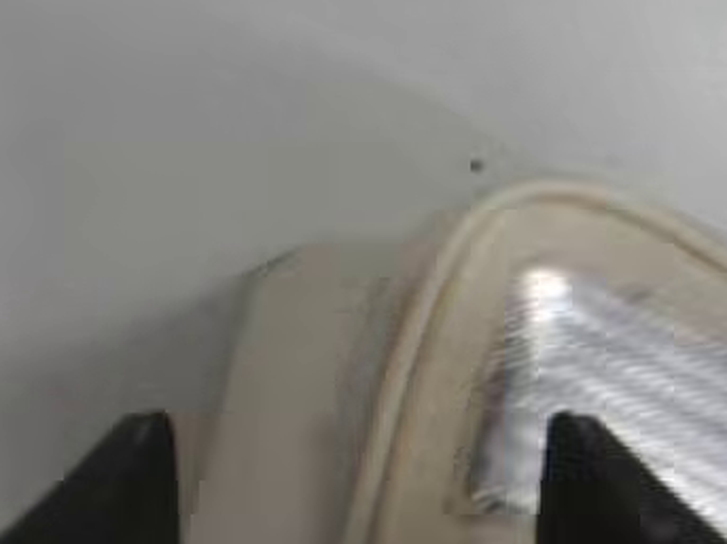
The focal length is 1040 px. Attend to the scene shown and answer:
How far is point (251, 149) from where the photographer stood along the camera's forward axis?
304mm

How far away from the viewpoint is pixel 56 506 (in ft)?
0.31

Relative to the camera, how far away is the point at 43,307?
0.955 feet

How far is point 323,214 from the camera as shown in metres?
0.31

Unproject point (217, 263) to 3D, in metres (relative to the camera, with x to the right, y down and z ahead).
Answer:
(-0.042, -0.002, 0.301)

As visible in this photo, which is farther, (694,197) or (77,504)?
(694,197)

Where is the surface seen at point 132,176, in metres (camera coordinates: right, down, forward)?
(-0.067, -0.027, 0.297)

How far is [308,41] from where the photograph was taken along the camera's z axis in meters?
0.31

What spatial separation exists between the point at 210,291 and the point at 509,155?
0.330 ft

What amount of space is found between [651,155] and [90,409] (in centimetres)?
18.8

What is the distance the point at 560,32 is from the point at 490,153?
4.6cm

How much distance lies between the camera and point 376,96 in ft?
1.03

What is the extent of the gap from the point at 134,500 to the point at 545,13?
0.26 meters

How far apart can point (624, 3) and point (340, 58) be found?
0.311ft

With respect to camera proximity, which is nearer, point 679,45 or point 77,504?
point 77,504

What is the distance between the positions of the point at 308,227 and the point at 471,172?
5.3 cm

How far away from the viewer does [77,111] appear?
295mm

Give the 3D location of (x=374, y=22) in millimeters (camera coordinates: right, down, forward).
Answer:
(3, -76, 314)

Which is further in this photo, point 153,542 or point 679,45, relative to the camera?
point 679,45

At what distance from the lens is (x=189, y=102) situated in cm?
30.2

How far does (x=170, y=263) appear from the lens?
0.30 m
